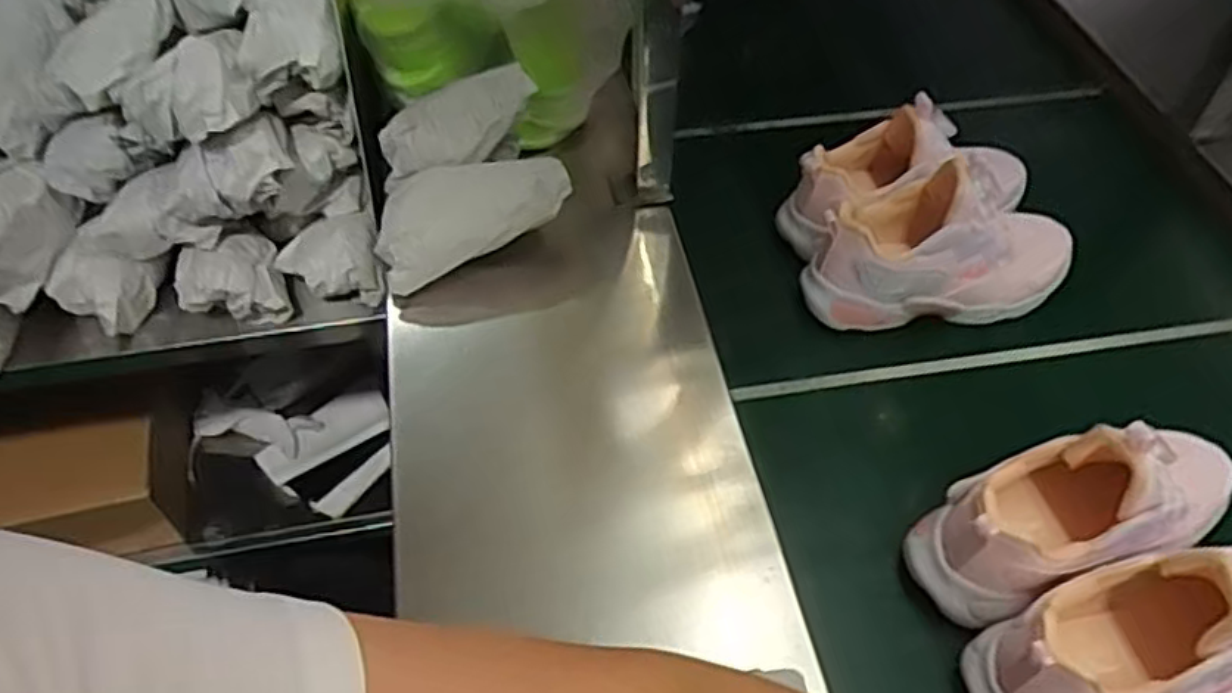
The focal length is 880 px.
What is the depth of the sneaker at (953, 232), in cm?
68.8
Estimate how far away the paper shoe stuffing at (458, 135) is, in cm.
72.1
